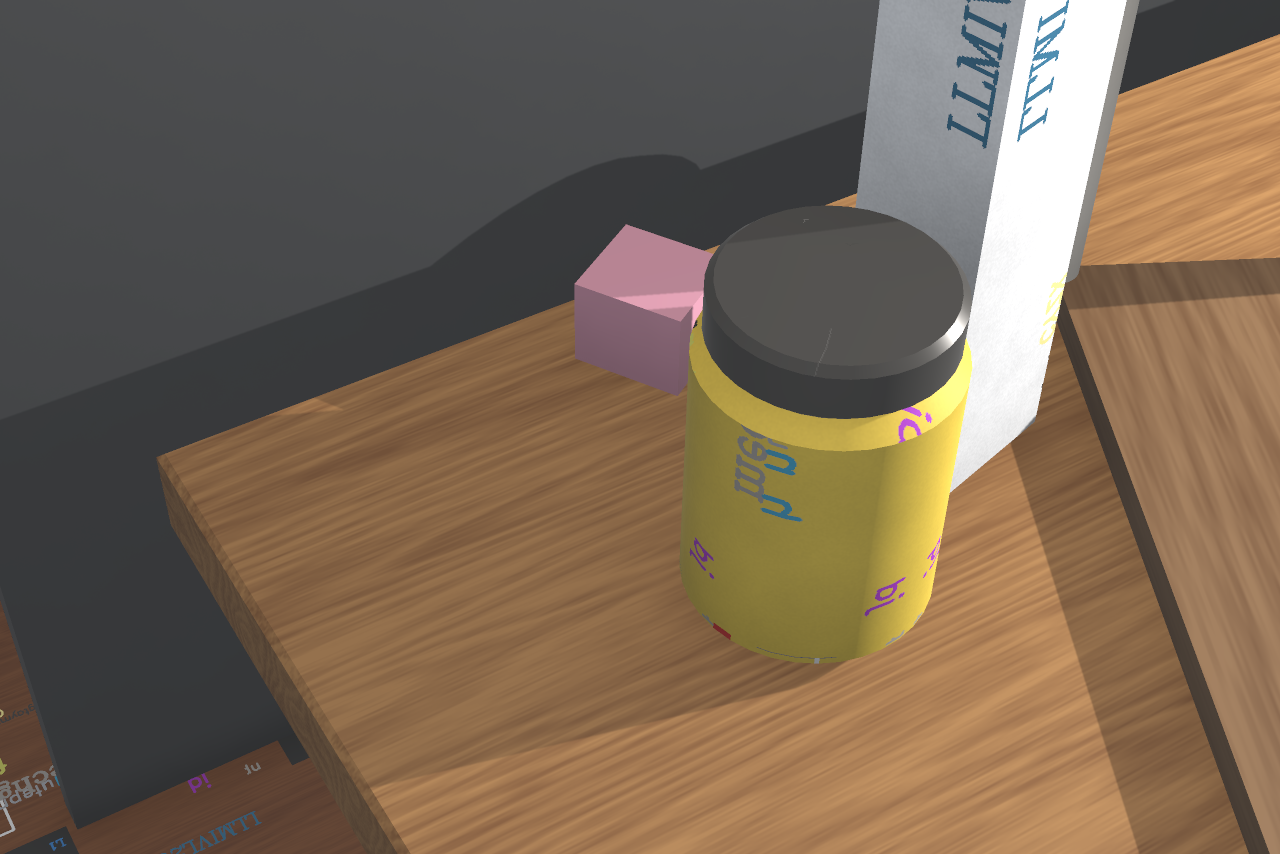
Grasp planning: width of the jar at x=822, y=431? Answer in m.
0.060 meters.
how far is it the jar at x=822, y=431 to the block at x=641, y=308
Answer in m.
0.118 meters.
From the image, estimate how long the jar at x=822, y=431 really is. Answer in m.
0.106 meters.
